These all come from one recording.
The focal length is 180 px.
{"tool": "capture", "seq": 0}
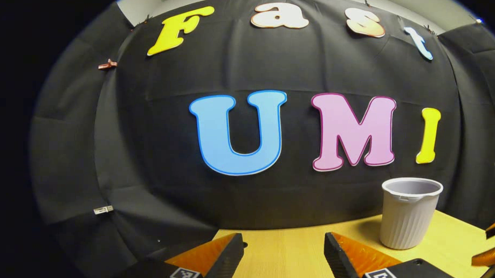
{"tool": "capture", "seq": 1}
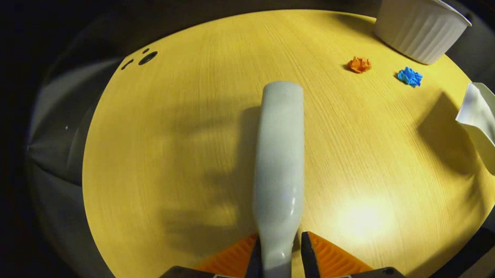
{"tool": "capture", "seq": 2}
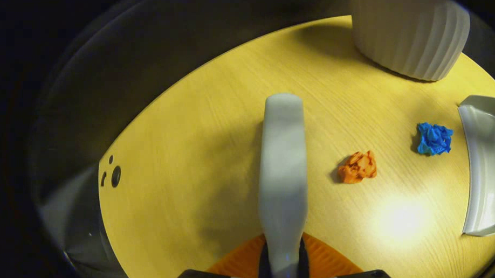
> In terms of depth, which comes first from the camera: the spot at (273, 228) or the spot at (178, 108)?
the spot at (273, 228)
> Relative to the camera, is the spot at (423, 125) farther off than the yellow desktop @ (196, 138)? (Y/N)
N
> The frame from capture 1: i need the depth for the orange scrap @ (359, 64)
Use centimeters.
19.1 cm
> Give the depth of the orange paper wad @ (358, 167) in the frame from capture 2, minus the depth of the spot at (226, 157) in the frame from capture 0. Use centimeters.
-44.5 cm
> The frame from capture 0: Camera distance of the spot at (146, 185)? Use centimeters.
62.9 cm
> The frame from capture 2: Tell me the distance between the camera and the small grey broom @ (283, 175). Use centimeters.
11.9 cm
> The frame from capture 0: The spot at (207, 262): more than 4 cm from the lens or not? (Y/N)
Y
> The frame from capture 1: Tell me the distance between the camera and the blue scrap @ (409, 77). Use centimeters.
17.5 cm
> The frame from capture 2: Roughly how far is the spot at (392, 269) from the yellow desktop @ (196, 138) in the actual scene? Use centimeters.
29.7 cm
